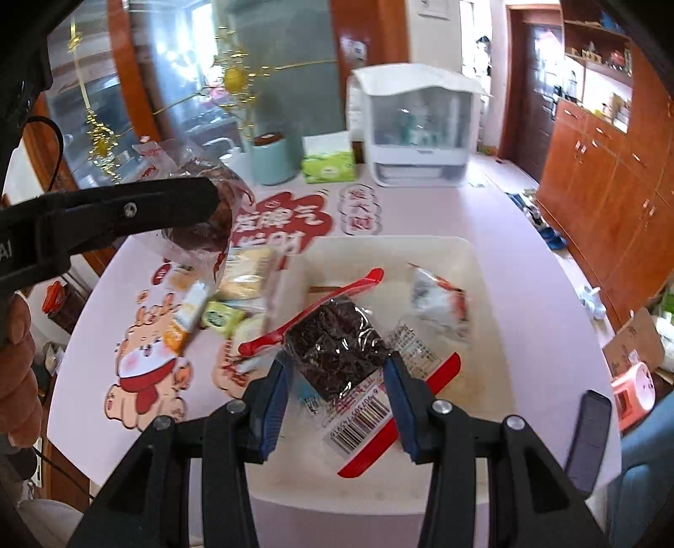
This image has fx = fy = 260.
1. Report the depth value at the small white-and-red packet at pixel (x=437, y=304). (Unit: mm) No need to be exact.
294
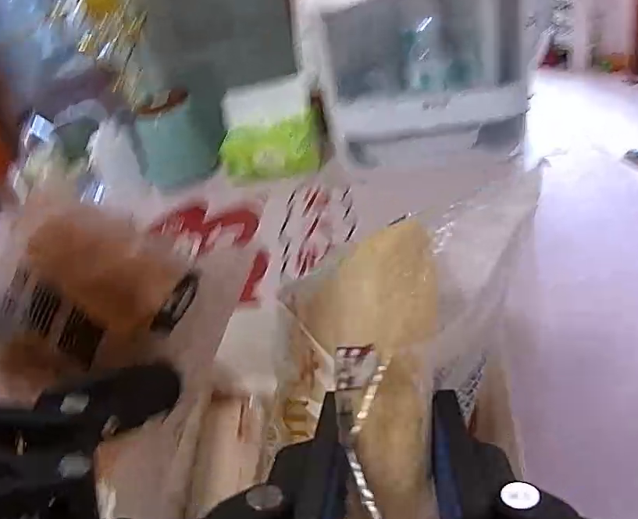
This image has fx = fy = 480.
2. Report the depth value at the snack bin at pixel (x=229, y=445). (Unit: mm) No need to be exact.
346
